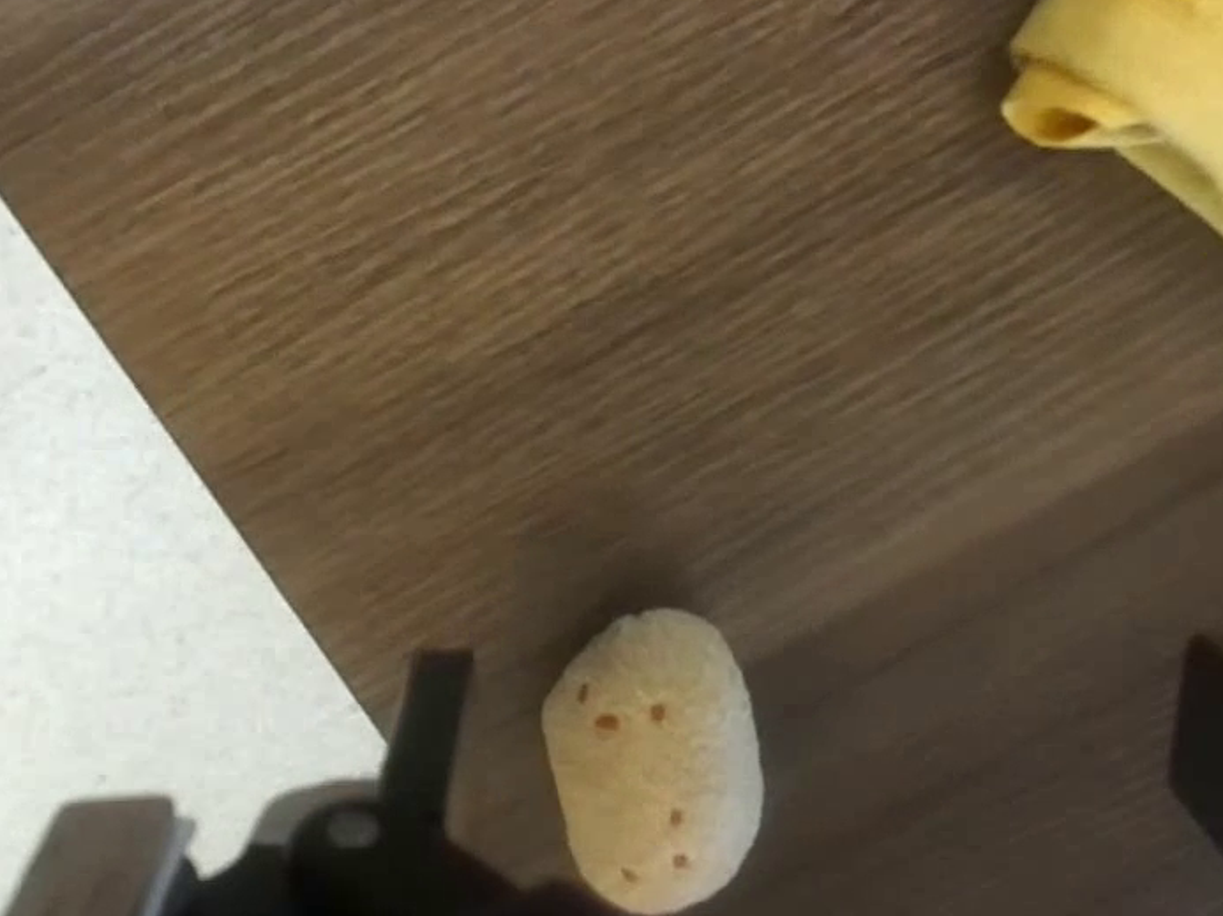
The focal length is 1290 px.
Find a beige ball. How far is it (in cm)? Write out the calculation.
Pixel: (650, 719)
Edge pixels: (623, 617), (690, 904)
Size in the image = sqrt((690 - 623)^2 + (904 - 617)^2) = 295 px
Actual size: about 5.4 cm
Distance = focal length * actual size / size in the image = 1290 * 5.4 / 295 = 23.6 cm
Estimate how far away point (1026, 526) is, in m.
0.252
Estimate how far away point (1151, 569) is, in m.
0.258
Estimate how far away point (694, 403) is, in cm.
23.8
